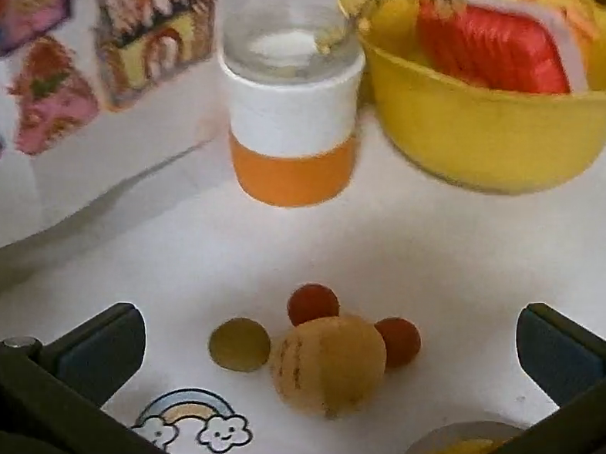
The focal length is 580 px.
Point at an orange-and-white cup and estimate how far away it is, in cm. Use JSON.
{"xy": [291, 95], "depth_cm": 30.6}
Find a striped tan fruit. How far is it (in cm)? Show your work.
Position in the image: (330, 364)
Edge pixels: (271, 367), (384, 367)
Apparent size = 384 - 271 = 113 px
Actual size ≈ 4.7 cm
Depth = focal length * actual size / apparent size = 580 * 4.7 / 113 = 24.1 cm
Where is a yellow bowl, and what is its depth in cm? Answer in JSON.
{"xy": [493, 141], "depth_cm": 32.2}
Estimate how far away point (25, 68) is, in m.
0.25
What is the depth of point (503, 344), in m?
0.28
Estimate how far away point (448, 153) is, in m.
0.35
